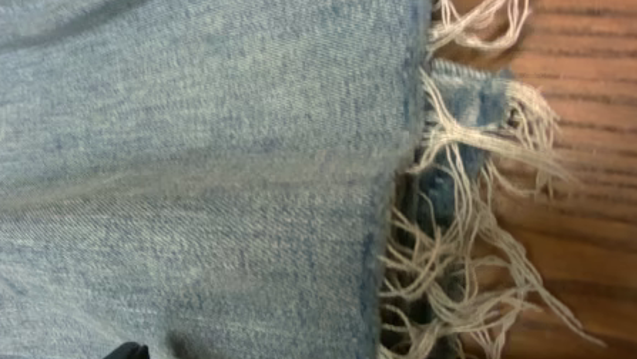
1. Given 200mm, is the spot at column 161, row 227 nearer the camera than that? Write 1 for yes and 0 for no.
1
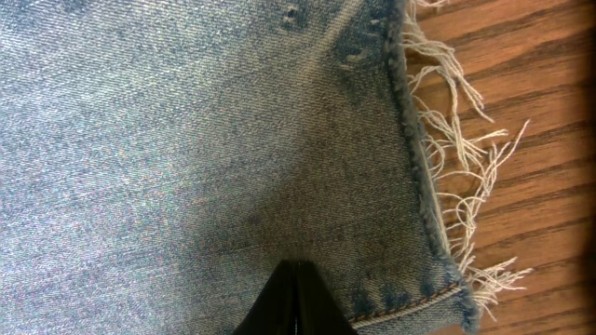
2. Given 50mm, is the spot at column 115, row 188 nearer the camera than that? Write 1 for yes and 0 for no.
0
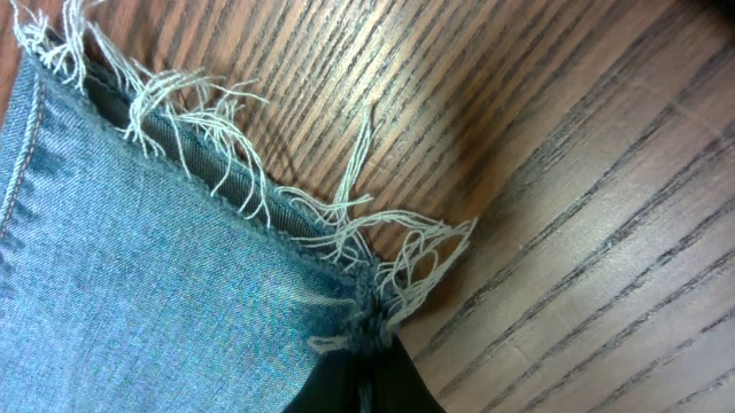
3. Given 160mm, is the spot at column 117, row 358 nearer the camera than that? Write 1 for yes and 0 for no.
1
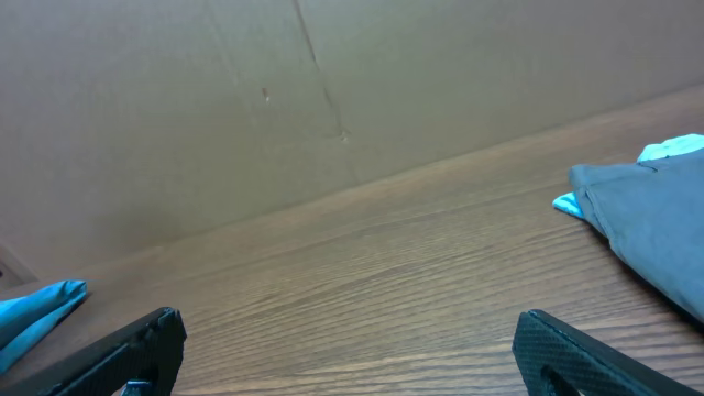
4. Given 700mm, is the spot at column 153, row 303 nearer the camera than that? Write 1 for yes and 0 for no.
1
